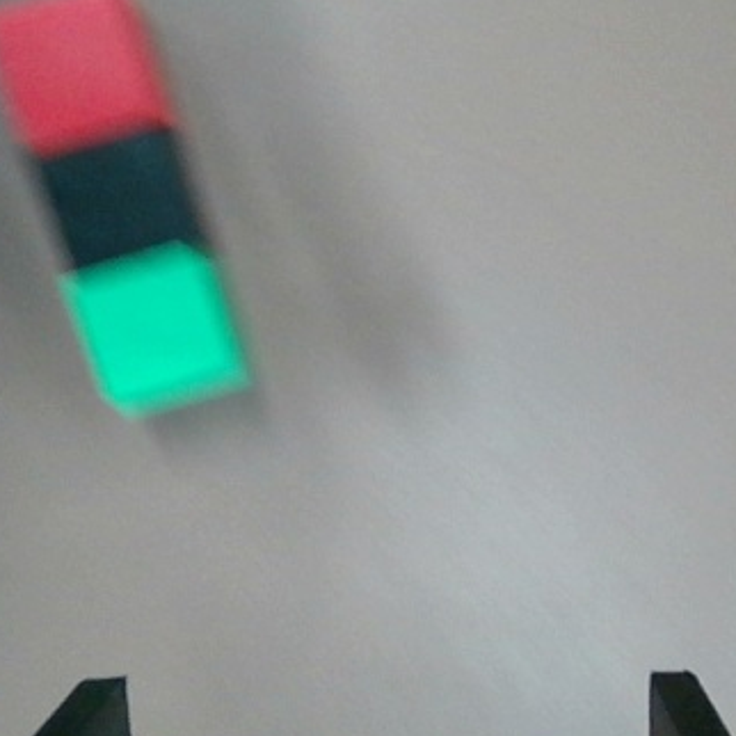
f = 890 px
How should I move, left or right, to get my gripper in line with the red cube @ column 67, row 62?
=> Left
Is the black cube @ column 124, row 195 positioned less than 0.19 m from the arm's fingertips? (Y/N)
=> Y
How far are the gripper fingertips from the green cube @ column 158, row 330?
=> 0.114 m
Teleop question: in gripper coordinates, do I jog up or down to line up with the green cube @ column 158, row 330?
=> Up
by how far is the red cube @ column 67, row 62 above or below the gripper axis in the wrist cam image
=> 0.128 m up
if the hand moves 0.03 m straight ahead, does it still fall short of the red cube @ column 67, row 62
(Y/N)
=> Y
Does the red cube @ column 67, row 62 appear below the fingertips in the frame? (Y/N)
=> N
